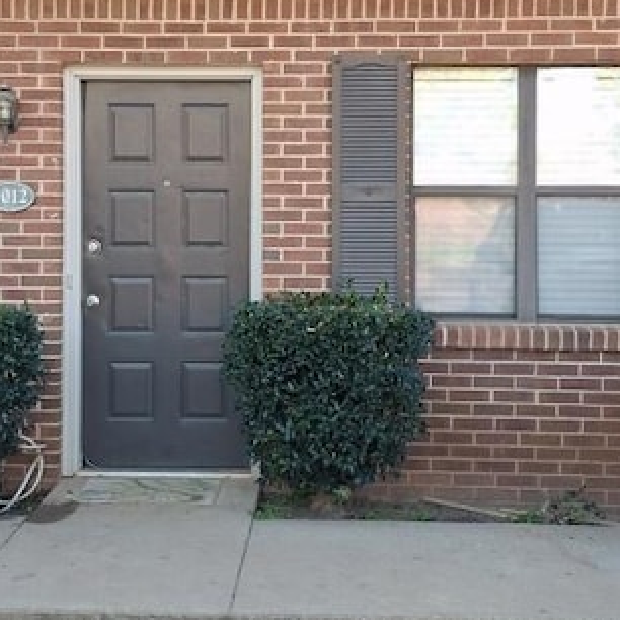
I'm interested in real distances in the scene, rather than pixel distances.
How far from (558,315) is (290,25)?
2.14 metres

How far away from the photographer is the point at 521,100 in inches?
266

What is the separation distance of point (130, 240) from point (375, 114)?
1.53 metres

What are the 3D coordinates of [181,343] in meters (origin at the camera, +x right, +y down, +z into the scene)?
(-0.72, 0.19, 7.02)

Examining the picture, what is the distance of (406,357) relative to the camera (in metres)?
6.23

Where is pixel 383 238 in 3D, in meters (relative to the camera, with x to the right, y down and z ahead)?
(0.40, -0.39, 6.73)

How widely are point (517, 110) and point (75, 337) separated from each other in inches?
108

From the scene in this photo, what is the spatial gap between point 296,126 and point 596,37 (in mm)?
1664

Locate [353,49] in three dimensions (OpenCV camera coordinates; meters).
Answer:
(0.24, -1.40, 6.66)

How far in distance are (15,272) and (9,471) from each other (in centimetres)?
109

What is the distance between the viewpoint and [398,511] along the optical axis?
665 cm

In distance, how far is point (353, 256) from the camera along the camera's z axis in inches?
266

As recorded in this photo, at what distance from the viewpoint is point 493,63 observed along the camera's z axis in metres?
6.69

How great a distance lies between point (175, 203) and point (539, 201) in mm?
2004

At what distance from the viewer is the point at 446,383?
6775 mm

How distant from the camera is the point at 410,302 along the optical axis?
270 inches

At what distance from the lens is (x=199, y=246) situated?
697cm

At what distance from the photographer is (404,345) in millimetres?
6216
